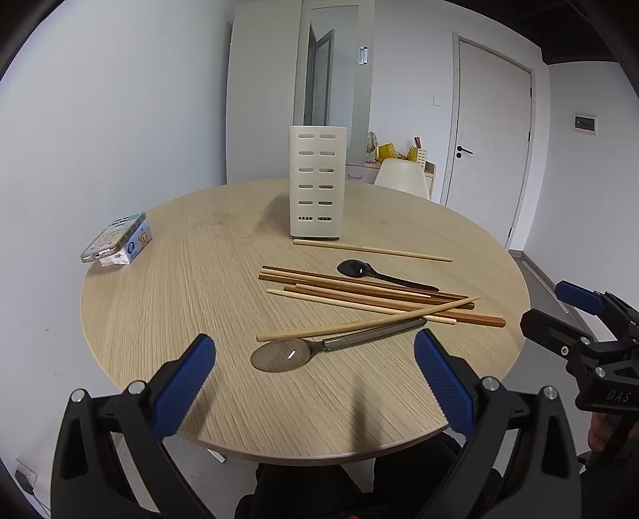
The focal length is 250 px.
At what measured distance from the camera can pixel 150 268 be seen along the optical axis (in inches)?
11.81

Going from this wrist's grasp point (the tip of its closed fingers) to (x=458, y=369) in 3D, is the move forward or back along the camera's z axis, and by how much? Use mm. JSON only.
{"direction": "back", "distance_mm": 54}

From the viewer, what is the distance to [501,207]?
207.9 centimetres

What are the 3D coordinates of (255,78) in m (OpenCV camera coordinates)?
(-0.331, -1.037, 1.011)

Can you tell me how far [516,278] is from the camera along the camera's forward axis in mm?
310

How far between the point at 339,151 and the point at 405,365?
0.29 metres

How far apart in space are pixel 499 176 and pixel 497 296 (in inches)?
101.20

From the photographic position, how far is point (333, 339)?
206 mm

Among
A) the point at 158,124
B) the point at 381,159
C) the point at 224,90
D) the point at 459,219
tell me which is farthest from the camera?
the point at 381,159

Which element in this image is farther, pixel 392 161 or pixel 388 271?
pixel 392 161

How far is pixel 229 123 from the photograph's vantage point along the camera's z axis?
1162 mm

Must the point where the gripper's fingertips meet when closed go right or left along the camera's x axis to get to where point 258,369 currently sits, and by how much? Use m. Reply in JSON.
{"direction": "left", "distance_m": 0.045}

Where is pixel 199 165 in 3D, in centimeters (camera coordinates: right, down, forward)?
(-60.6, -53.6, 109.2)

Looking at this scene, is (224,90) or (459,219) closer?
(459,219)

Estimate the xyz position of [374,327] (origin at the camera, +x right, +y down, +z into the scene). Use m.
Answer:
(0.057, 0.057, 0.230)

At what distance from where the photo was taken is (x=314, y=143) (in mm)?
316

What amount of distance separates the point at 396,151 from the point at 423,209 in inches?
67.30

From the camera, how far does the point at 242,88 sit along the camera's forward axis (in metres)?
1.04

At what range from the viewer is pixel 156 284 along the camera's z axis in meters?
0.27

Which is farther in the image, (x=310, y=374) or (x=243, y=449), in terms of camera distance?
(x=310, y=374)

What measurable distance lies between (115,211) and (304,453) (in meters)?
0.89

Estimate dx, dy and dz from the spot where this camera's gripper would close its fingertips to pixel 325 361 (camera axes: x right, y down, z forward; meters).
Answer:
(0.008, 0.041, 0.059)

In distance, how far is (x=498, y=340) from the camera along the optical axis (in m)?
0.20

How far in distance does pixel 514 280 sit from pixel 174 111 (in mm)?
1283

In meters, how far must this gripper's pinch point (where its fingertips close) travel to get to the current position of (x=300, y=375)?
0.07

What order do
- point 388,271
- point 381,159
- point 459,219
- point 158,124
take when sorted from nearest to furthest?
point 388,271
point 459,219
point 158,124
point 381,159

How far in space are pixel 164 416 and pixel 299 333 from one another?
0.517 feet
